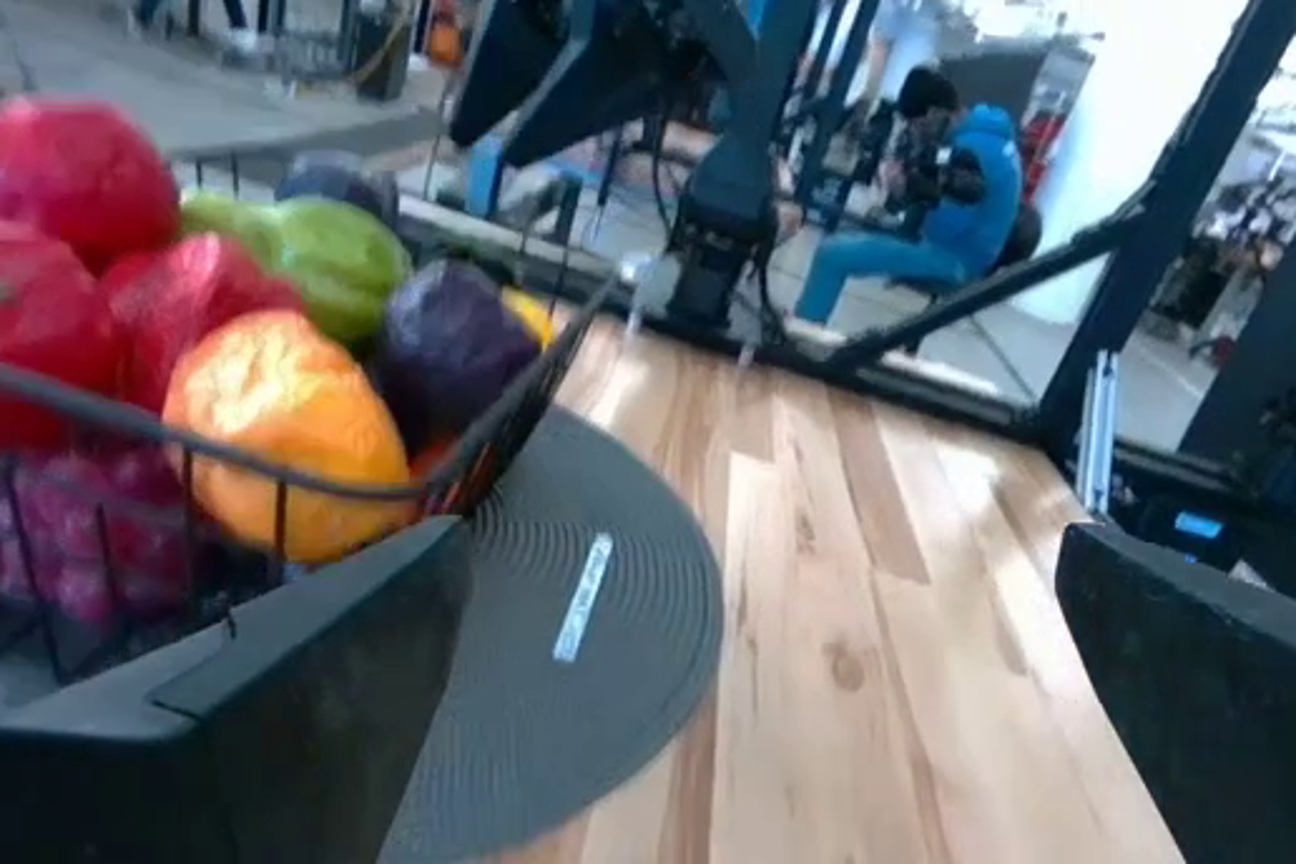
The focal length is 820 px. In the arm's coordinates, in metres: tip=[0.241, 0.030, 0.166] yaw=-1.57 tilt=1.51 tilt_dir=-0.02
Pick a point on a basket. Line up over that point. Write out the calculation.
Basket: pixel (51, 400)
Spot straight below the gripper: below the picture
Gap right in the picture ~ -0.158 m
Gap up in the picture ~ 0.086 m
Picture right, in the arm's axes = (cos(yaw), sin(yaw)) = (cos(-1.57), sin(-1.57)) = (0.001, -1.000)
Picture up, in the arm's axes = (-sin(yaw), cos(yaw)) = (1.000, 0.001)
Move = gap right * picture right + gap up * picture up = -0.158 * (0.001, -1.000) + 0.086 * (1.000, 0.001) = (0.086, 0.158) m
Target = tip + move = (0.241, 0.030) + (0.086, 0.158) = (0.327, 0.188) m
Distance to move = sqrt(0.086**2 + 0.158**2) = 0.180 m
Lined up to begin with (within 0.02 m)? 0.180 >= 0.02, so no
